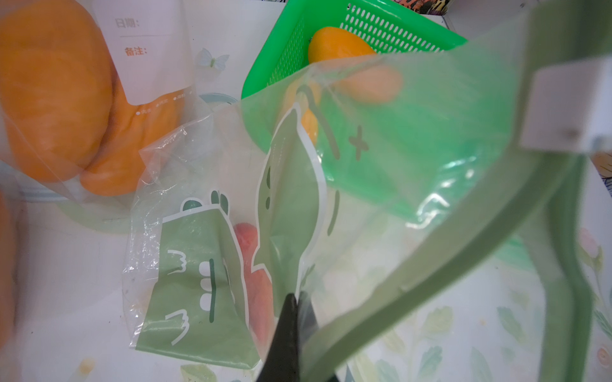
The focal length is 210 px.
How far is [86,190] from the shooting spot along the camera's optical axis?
7.74 inches

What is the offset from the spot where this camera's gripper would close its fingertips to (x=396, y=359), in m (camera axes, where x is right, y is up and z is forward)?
(0.118, -0.149, 0.165)

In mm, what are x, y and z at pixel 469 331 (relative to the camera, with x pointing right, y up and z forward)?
(228, -185, 288)

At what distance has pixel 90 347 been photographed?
20.8 cm

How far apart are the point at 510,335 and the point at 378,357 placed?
0.202 meters

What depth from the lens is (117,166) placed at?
0.641ft

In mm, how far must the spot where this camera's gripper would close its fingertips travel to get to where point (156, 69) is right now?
191

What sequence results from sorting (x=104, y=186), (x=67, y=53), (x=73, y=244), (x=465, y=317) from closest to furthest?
(x=67, y=53) → (x=104, y=186) → (x=73, y=244) → (x=465, y=317)

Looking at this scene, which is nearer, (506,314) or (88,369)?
(88,369)

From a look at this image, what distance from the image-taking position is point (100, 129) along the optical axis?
0.592ft

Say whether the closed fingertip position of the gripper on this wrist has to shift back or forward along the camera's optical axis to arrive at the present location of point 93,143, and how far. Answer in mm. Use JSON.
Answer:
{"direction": "forward", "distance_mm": 83}

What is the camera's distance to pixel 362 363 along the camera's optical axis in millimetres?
253

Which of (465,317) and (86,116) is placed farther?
(465,317)

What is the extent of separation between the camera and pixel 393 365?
0.258 metres

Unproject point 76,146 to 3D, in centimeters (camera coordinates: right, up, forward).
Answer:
(-17.8, 2.9, 17.1)

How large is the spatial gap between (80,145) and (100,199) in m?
0.071

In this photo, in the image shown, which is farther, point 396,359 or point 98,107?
point 396,359

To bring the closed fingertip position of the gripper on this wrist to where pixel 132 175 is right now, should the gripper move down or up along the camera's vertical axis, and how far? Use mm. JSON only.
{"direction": "up", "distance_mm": 59}

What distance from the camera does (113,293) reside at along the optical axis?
223 millimetres

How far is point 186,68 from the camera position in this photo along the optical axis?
0.187 m

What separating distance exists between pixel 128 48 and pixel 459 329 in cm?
45.1

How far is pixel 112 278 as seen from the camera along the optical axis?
22.7 centimetres

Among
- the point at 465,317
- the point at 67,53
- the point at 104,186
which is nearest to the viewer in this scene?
the point at 67,53

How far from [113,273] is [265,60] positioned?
0.267 metres

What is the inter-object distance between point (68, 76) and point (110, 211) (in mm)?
137

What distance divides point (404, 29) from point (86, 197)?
42.4 cm

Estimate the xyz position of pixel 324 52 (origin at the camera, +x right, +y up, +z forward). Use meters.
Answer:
(0.035, 0.175, 0.302)
